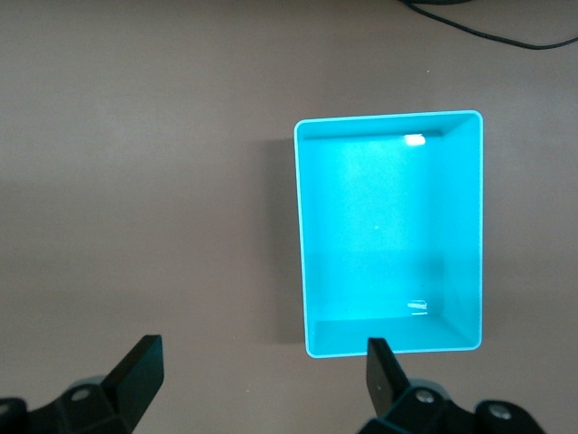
From the camera, how far is the bin at pixel (388, 118)? [cm] No need to be exact. Say it as you would aloud.
Answer:
Forty-three centimetres.
Estimate the real-world distance between the bin at pixel (388, 118) and the spot at (364, 81). [cm] No need to be exact. Say it as you would aloud.
Answer:
Thirteen centimetres.
Calculate the distance from the spot at (265, 410) to the spot at (52, 419). [cm] No need to be exact. Say it as you would aloud.
Answer:
Fifty-six centimetres.
